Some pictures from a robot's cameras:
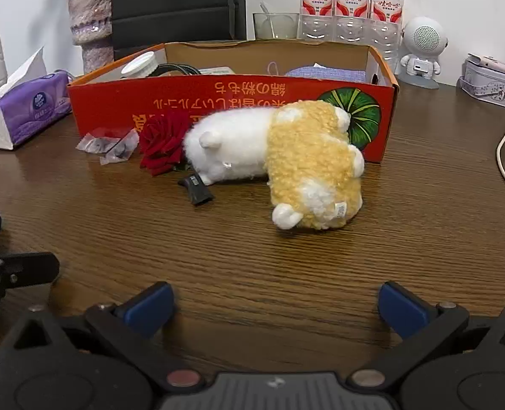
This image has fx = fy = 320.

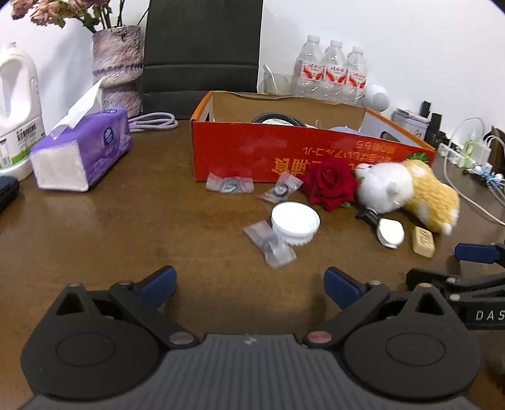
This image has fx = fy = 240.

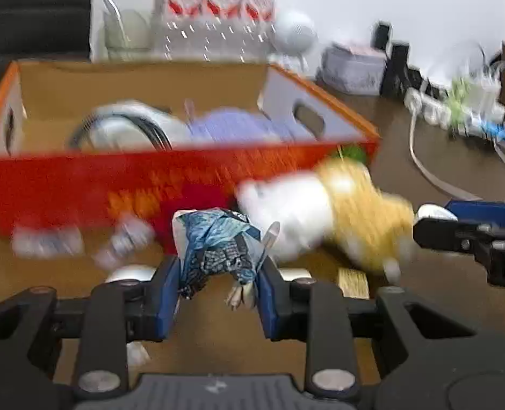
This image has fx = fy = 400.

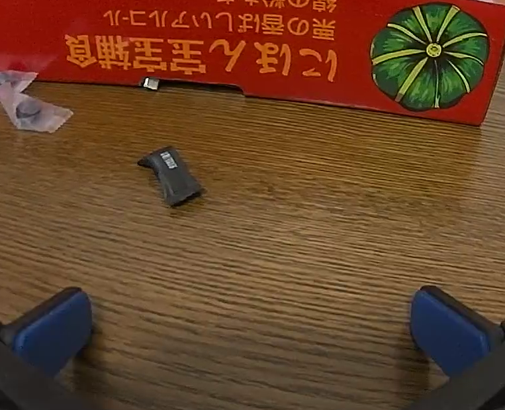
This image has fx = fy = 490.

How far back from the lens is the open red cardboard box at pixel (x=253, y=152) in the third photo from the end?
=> Depth: 24.0 cm.
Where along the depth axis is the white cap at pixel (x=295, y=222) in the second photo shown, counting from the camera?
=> Roughly 19.2 cm.
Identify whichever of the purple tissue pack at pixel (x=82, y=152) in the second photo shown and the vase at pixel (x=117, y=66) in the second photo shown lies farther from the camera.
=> Looks like the vase.
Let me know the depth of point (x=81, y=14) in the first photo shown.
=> The camera is 50.5 cm from point (x=81, y=14) in the first photo shown.
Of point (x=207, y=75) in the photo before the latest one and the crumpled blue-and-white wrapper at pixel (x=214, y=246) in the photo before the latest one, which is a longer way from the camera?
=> Point (x=207, y=75) in the photo before the latest one, I'd say.
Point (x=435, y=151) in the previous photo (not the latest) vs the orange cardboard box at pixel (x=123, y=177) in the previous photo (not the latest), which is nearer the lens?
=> The nearer one is the orange cardboard box at pixel (x=123, y=177) in the previous photo (not the latest).
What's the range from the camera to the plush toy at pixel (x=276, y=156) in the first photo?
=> Approximately 19.1 cm.
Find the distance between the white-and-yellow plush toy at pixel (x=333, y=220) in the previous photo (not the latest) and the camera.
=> Depth: 29.2 cm.
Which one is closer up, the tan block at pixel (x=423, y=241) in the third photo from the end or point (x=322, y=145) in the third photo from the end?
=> The tan block at pixel (x=423, y=241) in the third photo from the end is closer.
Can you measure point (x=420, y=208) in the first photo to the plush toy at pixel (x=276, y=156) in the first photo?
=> Straight line: 11.4 cm.
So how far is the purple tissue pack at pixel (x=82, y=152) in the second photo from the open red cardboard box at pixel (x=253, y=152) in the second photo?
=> 19.1 cm or so.
